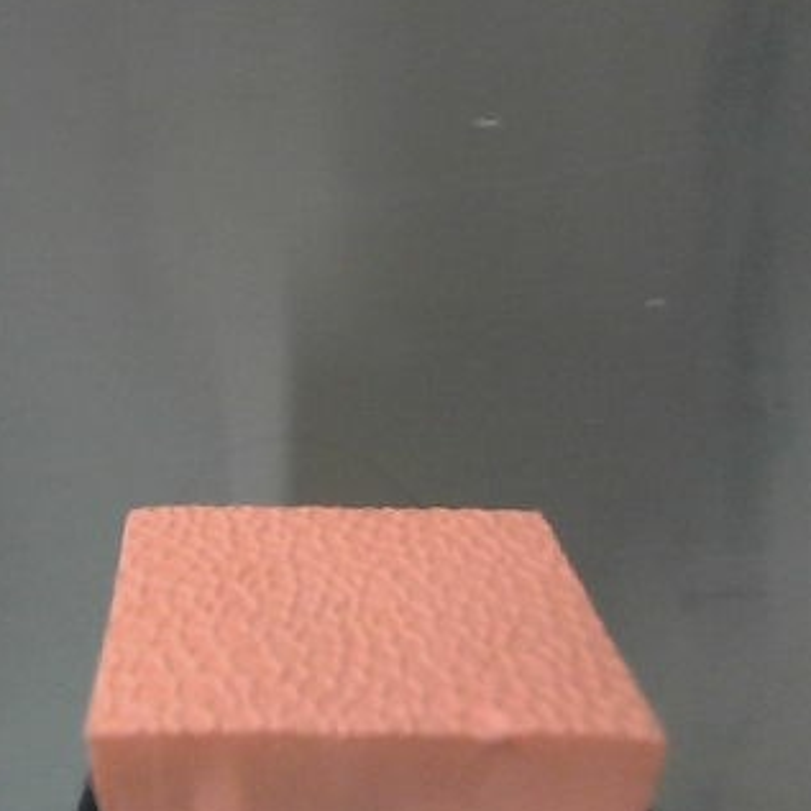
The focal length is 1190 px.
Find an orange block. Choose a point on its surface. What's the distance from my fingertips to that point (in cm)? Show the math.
Where the fingertips would meet: at (348, 807), depth ≈ 16.0 cm
Orange block: at (377, 745), depth ≈ 11.9 cm
Ahead = object depth - fingertip depth = 11.9 - 16.0 = -4.1 cm
Right of the fingertips ≈ 0.0 cm
Down from the fingertips ≈ -2.1 cm
Straight-line distance = √(ahead² + right² + down²) = √((-4.1)² + 0.0² + (-2.1)²) = 4.6 cm
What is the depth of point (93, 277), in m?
0.220
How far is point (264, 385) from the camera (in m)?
0.222
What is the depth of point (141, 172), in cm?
21.6
